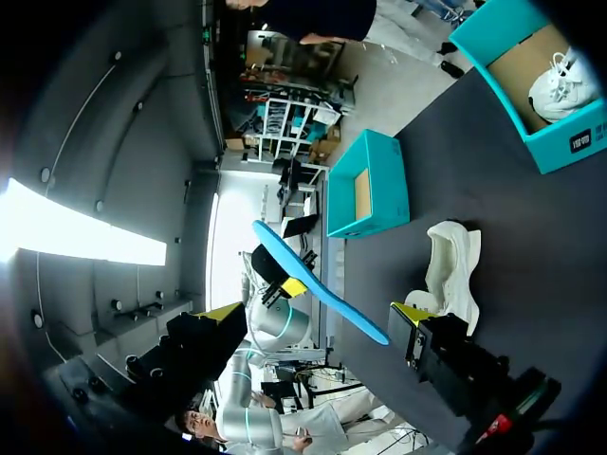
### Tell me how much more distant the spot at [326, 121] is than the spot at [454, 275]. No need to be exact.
The spot at [326, 121] is farther from the camera than the spot at [454, 275] by 3.0 m.

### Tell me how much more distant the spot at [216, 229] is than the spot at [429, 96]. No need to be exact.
The spot at [216, 229] is farther from the camera than the spot at [429, 96] by 3.3 m.

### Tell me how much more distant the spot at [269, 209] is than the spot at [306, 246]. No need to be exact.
The spot at [269, 209] is farther from the camera than the spot at [306, 246] by 3.0 m.

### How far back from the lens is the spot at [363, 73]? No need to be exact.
The estimated depth of the spot at [363, 73] from the camera is 2.4 m.

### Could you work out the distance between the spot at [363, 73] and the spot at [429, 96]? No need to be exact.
The segment joining the spot at [363, 73] and the spot at [429, 96] has a length of 1.8 m.

